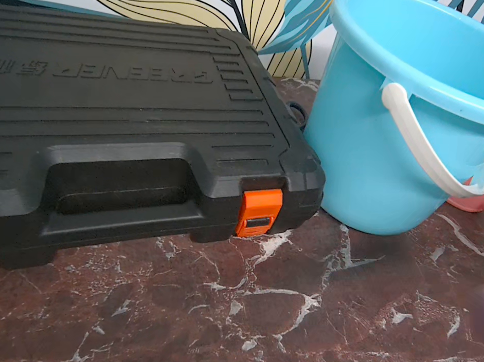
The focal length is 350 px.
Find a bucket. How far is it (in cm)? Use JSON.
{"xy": [431, 89], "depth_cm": 24.1}
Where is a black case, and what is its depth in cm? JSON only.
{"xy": [78, 130], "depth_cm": 27.8}
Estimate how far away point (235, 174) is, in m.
0.291
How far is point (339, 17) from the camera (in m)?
0.287
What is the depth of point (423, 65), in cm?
41.6
